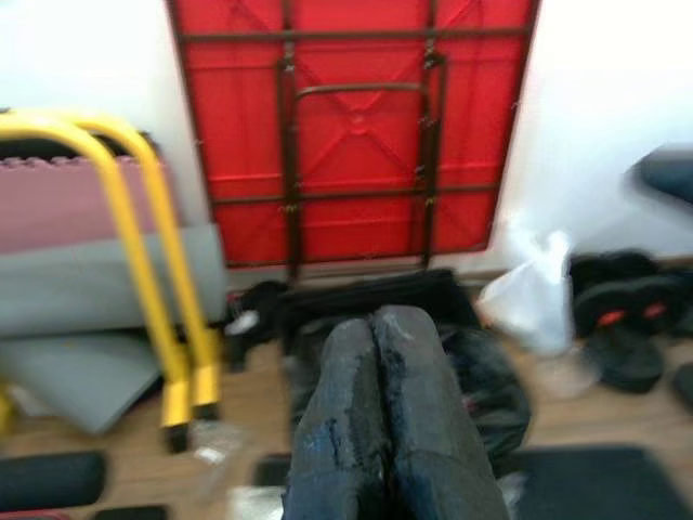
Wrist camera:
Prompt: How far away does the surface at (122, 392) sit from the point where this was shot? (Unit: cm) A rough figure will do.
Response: Approx. 104 cm.

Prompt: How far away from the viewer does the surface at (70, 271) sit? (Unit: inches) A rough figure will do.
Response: Approx. 40 in.

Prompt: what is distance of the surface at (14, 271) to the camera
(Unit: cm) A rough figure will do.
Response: Approx. 98 cm.

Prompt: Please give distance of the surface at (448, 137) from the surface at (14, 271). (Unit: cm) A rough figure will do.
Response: Approx. 112 cm.

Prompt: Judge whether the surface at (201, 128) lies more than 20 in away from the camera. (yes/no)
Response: Yes.

